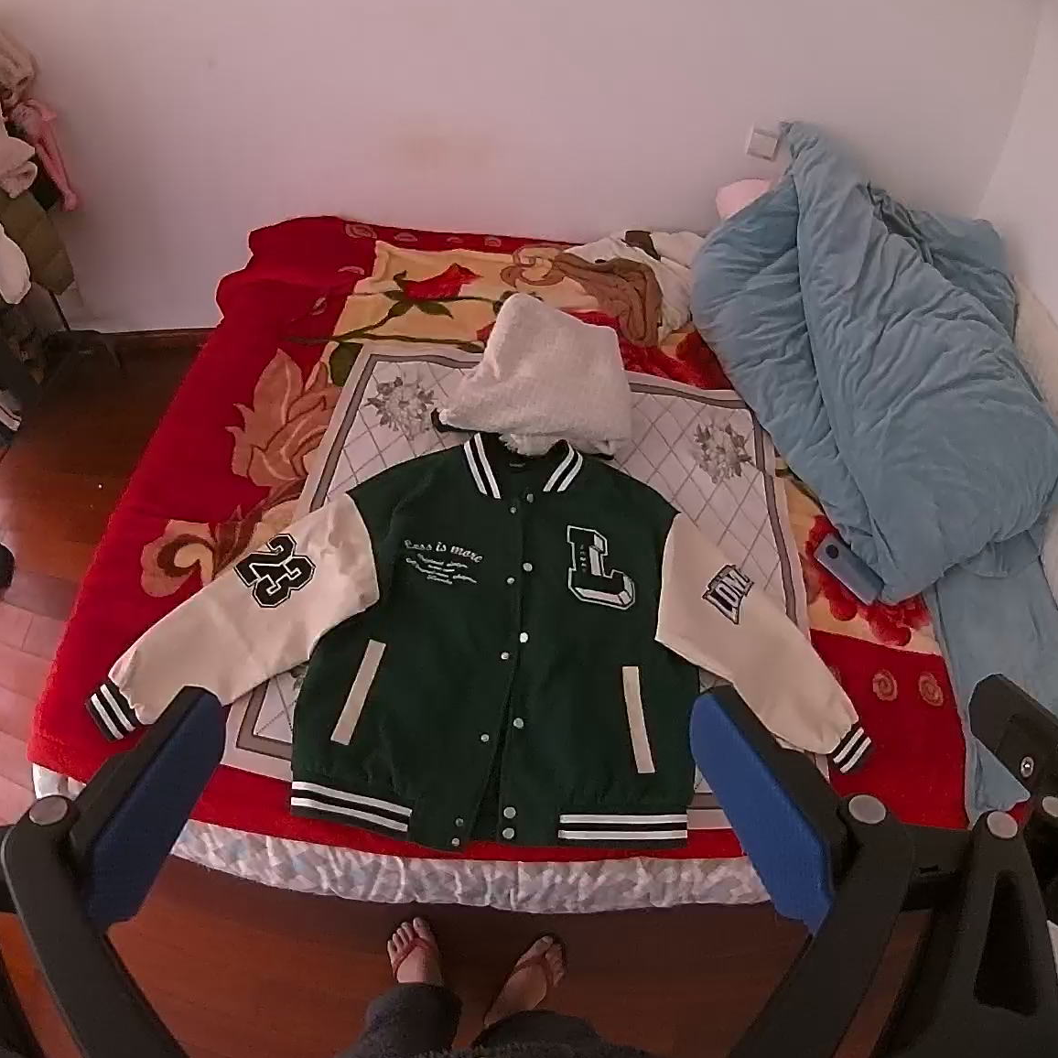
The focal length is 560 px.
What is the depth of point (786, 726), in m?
0.652
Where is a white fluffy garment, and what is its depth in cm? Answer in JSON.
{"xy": [551, 381], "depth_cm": 83.3}
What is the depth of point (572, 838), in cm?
56.7
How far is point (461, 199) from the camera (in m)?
1.242
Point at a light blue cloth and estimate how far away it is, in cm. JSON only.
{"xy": [861, 318], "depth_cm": 82.2}
